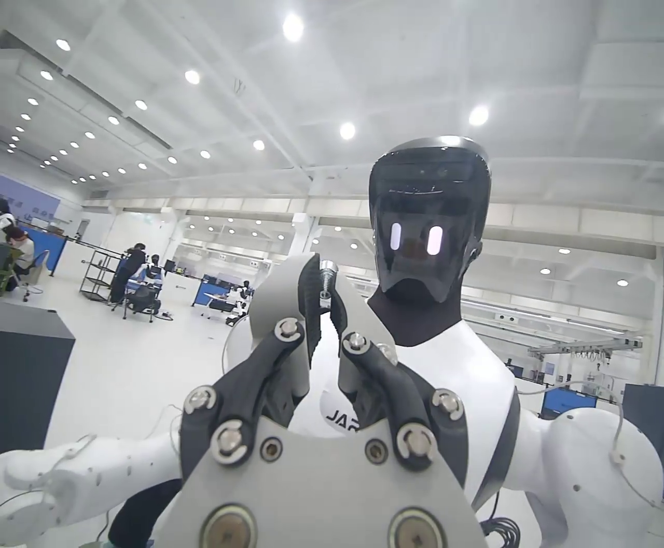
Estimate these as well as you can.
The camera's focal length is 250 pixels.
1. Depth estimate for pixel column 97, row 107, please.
4.61m
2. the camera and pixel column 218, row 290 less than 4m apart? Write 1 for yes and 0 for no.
0
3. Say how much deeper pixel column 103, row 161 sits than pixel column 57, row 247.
1.71m
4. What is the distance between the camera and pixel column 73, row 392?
2.02m
